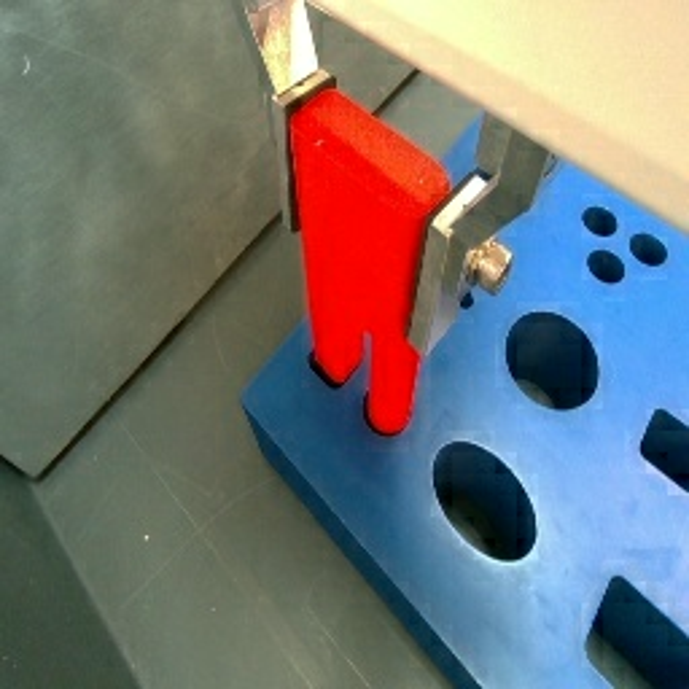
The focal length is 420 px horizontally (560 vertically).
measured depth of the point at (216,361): 27.9 cm
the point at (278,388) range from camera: 20.9 cm
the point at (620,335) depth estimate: 20.6 cm
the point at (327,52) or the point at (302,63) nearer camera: The point at (302,63)
